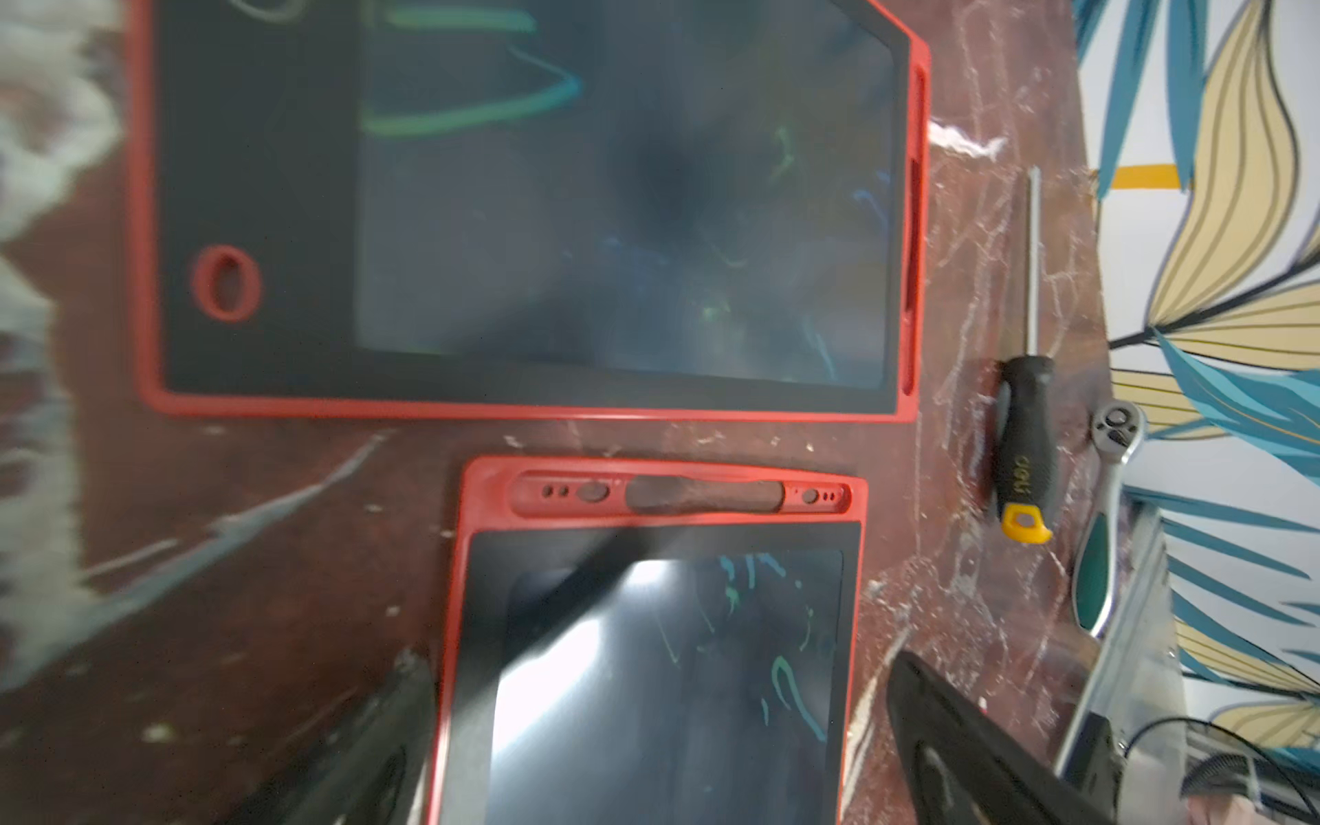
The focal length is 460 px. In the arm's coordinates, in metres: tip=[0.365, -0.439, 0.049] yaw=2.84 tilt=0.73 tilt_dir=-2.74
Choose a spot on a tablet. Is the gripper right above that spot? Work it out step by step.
Tablet: at (533, 207)
Spot straight below the gripper: (600, 622)
Error right in the picture: about -0.016 m
Error up in the picture: about 0.093 m
Picture right, in the arm's axes = (cos(yaw), sin(yaw)) = (cos(2.84), sin(2.84)) = (-0.955, 0.297)
Picture up, in the arm's axes = (-sin(yaw), cos(yaw)) = (-0.297, -0.955)
Move = error right * picture right + error up * picture up = -0.016 * (-0.955, 0.297) + 0.093 * (-0.297, -0.955) = (-0.012, -0.094) m
New position = tip + move = (0.365, -0.439) + (-0.012, -0.094) = (0.353, -0.533) m
Distance to move = sqrt((-0.012)^2 + (-0.094)^2) = 0.095 m
Lined up (within 0.02 m)? 0.095 >= 0.02, so no
